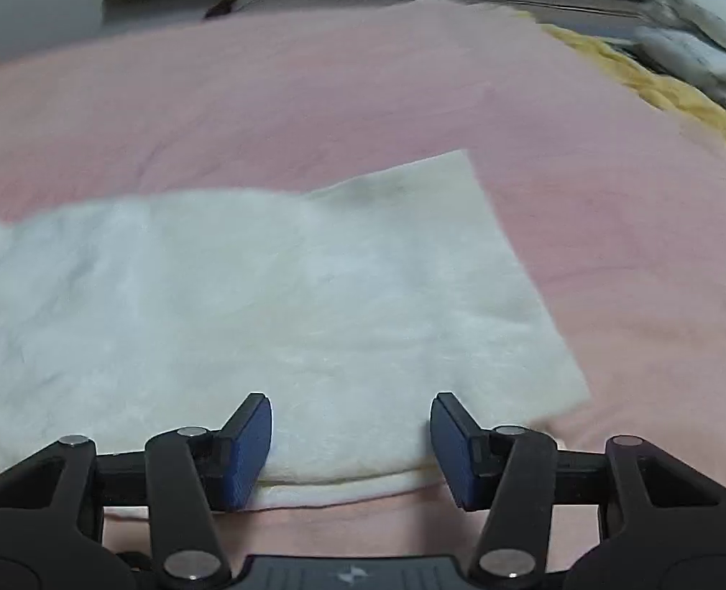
How far from the camera would you say the point at x=188, y=159 is?
Approximately 0.321 metres.

If you stretched a string from the point at x=188, y=159 straight to the point at x=703, y=419, how long would it be?
~0.310 metres

Could you estimate how far the point at x=85, y=259 is from the camera?
Depth: 0.213 metres.

